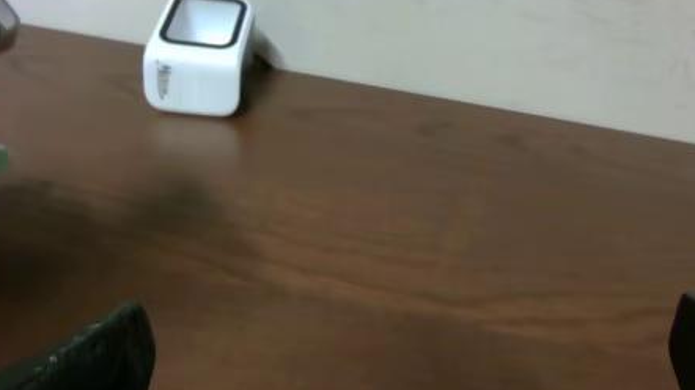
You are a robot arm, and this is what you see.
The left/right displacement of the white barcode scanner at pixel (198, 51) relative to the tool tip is 7.4 inches to the left.
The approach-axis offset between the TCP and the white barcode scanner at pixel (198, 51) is 15.1 inches.
